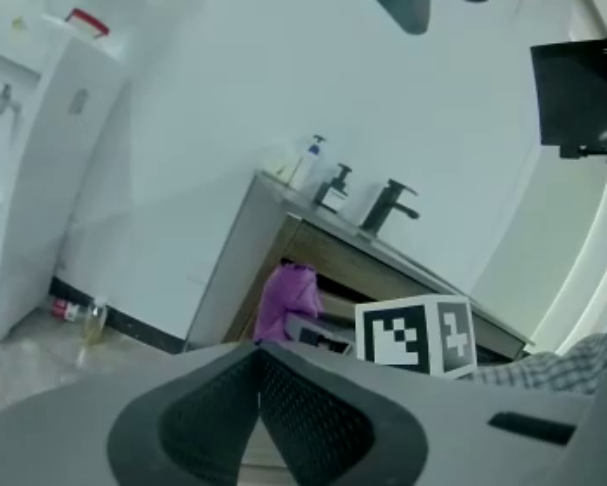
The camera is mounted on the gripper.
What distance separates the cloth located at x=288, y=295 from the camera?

roughly 12.7 inches

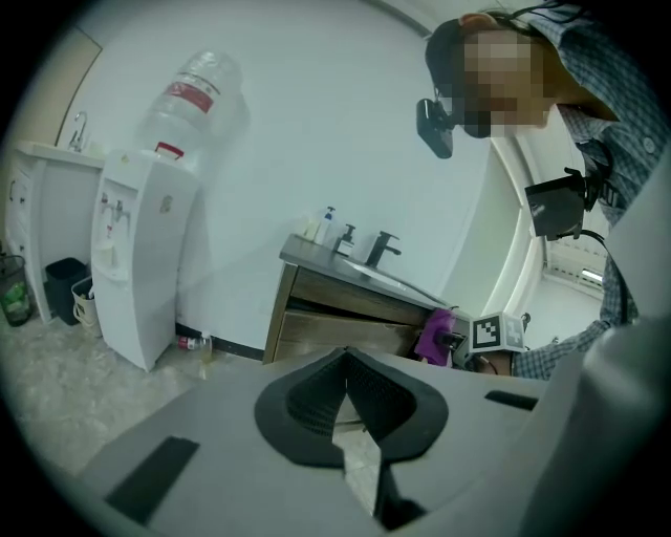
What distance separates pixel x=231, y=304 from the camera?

roughly 26.3 inches

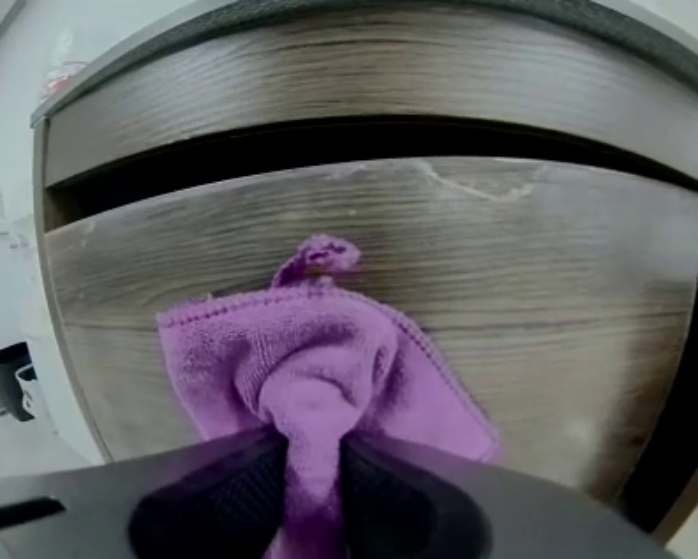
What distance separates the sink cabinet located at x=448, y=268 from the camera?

roughly 3.5 inches

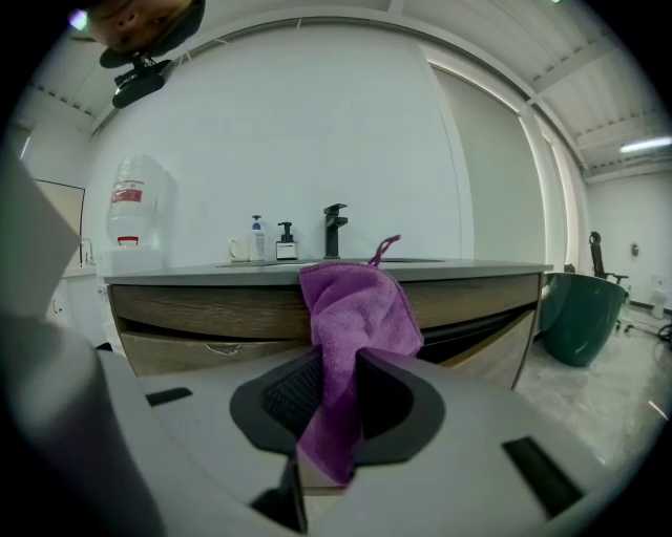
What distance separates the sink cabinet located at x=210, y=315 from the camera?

roughly 5.3 inches

